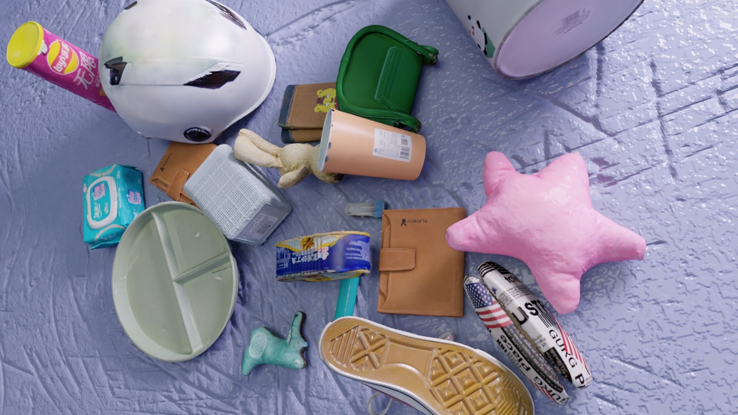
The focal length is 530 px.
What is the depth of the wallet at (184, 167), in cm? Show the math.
Edge pixels: (192, 143), (174, 200)
Real size ≈ 9.3 cm
Size in the image = √((192 - 174)² + (200 - 143)²) = 60 px
Depth = focal length · real size / size in the image = 530 · 9.3 / 60 = 82.2 cm
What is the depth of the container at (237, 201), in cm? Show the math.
Edge pixels: (202, 162), (272, 232)
Real size ≈ 13.9 cm
Size in the image = √((272 - 202)² + (232 - 162)²) = 99 px
Depth = focal length · real size / size in the image = 530 · 13.9 / 99 = 74.4 cm
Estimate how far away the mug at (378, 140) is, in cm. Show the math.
Edge pixels: (320, 139), (426, 153)
Real size ≈ 13.1 cm
Size in the image = √((426 - 320)² + (153 - 139)²) = 107 px
Depth = focal length · real size / size in the image = 530 · 13.1 / 107 = 64.9 cm
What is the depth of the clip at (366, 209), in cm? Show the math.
Edge pixels: (345, 208), (386, 208)
Real size ≈ 5.4 cm
Size in the image = 386 - 345 = 41 px
Depth = focal length · real size / size in the image = 530 · 5.4 / 41 = 69.8 cm
